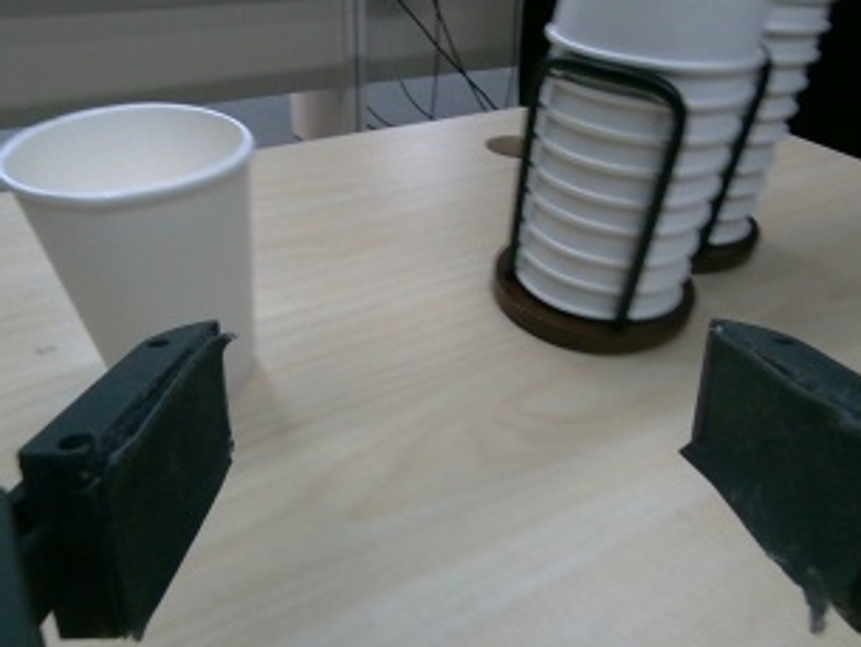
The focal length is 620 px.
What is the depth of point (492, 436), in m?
0.256
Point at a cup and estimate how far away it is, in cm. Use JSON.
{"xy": [125, 173], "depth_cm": 25.4}
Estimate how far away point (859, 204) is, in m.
0.433
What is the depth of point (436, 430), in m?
0.258
